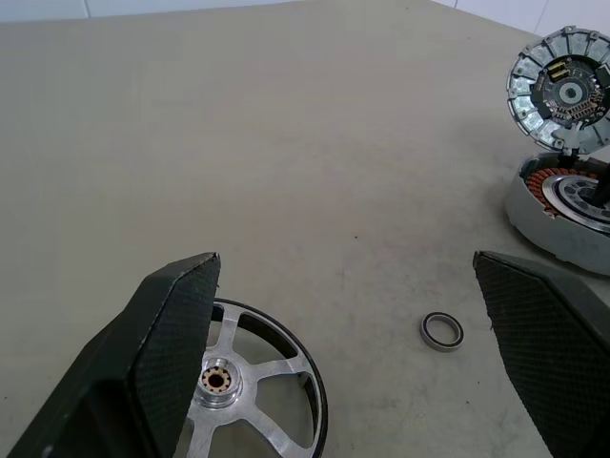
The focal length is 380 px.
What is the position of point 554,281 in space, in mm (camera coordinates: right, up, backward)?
(48, -9, -71)

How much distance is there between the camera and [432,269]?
6.90 inches

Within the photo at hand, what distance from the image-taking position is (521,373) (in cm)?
7.8

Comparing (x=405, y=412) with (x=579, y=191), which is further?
(x=579, y=191)

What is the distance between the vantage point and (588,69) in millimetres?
206

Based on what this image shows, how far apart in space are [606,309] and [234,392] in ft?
0.282

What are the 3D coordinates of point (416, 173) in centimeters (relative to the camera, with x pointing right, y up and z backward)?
(6.7, 3.6, -22.8)

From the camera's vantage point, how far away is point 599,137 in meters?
0.215

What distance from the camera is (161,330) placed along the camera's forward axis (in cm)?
6.4

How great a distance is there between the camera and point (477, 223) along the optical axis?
0.200 m

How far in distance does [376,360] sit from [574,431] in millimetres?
78

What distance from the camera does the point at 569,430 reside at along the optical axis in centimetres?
6.4

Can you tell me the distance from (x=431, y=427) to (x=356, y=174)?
142mm

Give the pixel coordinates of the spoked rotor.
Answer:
(258, 391)

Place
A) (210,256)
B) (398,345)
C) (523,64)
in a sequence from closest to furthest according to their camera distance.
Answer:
(210,256)
(398,345)
(523,64)

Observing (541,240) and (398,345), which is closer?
(398,345)

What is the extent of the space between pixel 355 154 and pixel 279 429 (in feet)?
0.579

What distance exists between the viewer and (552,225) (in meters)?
0.184
